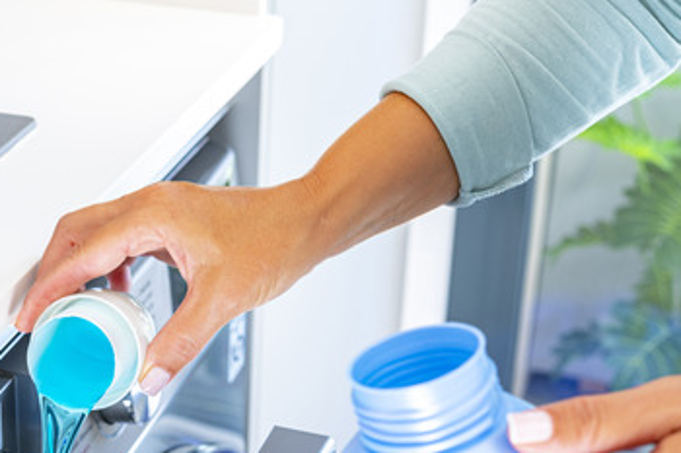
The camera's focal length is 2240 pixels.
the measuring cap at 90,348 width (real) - 5.8 cm.
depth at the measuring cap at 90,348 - 114.6 cm.
